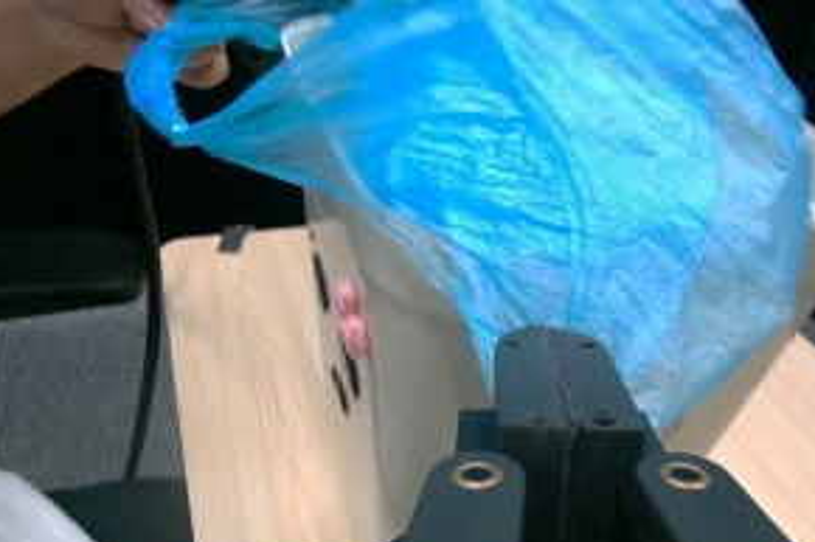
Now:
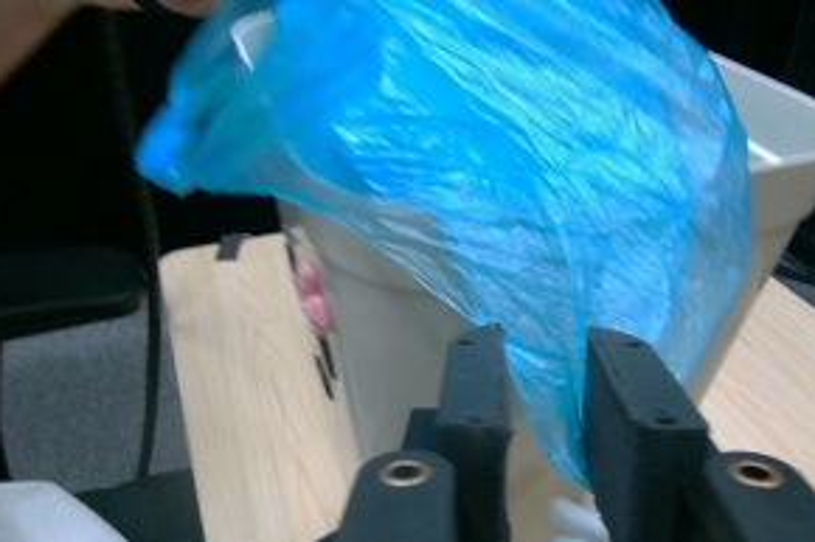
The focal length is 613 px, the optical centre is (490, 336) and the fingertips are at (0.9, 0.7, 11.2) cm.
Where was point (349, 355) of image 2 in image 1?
[385, 379]
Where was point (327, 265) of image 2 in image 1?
[370, 287]
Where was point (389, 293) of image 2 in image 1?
[428, 322]
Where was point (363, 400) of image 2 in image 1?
[393, 424]
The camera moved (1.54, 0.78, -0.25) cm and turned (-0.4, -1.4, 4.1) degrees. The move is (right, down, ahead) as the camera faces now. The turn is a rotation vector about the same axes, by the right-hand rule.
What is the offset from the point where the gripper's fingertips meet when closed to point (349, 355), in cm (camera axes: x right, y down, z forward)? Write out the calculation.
In image 1: (385, 379)
Lens distortion: small
Corrected for the turn = (385, 379) rotated by (0.4, 1.4, -4.1) degrees = (404, 381)
Shift in x = 404 − 349 = 55 px
Pixels from centre = 404 − 490 = -86 px
Depth = (focal length × move right − pixels from centre × move ahead) ÷ shift = (613 × 1.54 − (-86) × (-0.25)) ÷ 55 = (944.02 − 21.5) ÷ 55 = 922.52 ÷ 55 = 16.8 cm
Right of the camera = (x − centre x) × depth ÷ focal length = (349 − 490) × 16.8 ÷ 613 = -3.9 cm
Down from the camera = (y − centre y) × depth ÷ focal length = (355 − 336) × 16.8 ÷ 613 = 0.5 cm
Offset = (right, down, depth) − fingertips = (-3.9, 0.5, 16.8) − (0.9, 0.7, 11.2) = (-4.8, -0.2, 5.6) cm
Between the fingers? no
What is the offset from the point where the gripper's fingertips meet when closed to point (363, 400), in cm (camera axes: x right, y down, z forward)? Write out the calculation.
In image 1: (393, 424)
Lens distortion: small
Corrected for the turn = (393, 424) rotated by (0.4, 1.4, -4.1) degrees = (415, 425)
Shift in x = 415 − 363 = 52 px
Pixels from centre = 415 − 490 = -75 px
Depth = (focal length × move right − pixels from centre × move ahead) ÷ shift = (613 × 1.54 − (-75) × (-0.25)) ÷ 52 = (944.02 − 18.75) ÷ 52 = 925.27 ÷ 52 = 17.8 cm
Right of the camera = (x − centre x) × depth ÷ focal length = (363 − 490) × 17.8 ÷ 613 = -3.7 cm
Down from the camera = (y − centre y) × depth ÷ focal length = (400 − 336) × 17.8 ÷ 613 = 1.9 cm
Offset = (right, down, depth) − fingertips = (-3.7, 1.9, 17.8) − (0.9, 0.7, 11.2) = (-4.6, 1.2, 6.6) cm
Between the fingers? no
